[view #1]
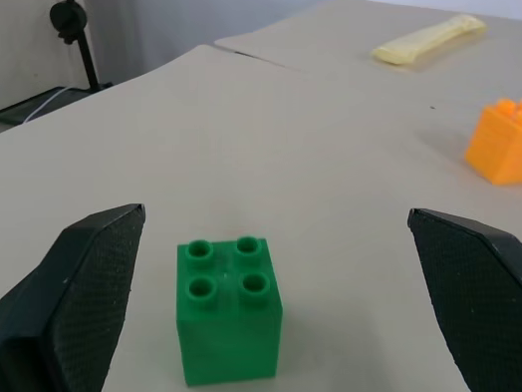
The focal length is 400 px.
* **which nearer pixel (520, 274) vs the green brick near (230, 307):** pixel (520, 274)
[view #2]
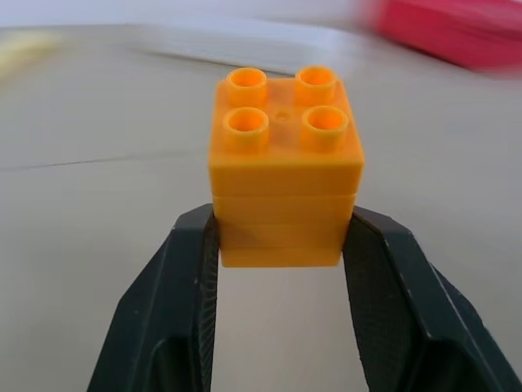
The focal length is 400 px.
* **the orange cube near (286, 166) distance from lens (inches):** 3.1
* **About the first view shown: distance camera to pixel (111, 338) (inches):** 3.1
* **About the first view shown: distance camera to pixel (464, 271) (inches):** 3.1
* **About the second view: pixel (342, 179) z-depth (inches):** 3.2
